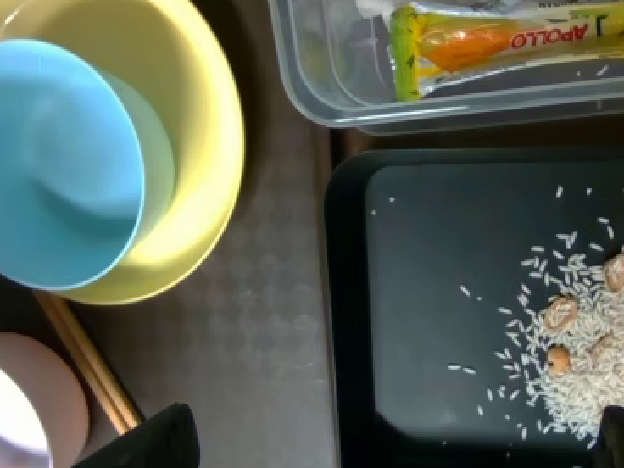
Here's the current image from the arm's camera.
Tell me how far into the scene pixel (558, 440) sits, measured from the camera. Give it in inches. Approx. 10.8 inches
Tell me the distance between the camera and pixel (397, 326). Give it in inches. Approx. 11.6 inches
Pixel (524, 463) to pixel (401, 282), how far? Give it in inches. Approx. 4.8 inches
Judging from the image, how far is pixel (616, 194) from pixel (397, 326)? Give it in inches. Approx. 5.1 inches
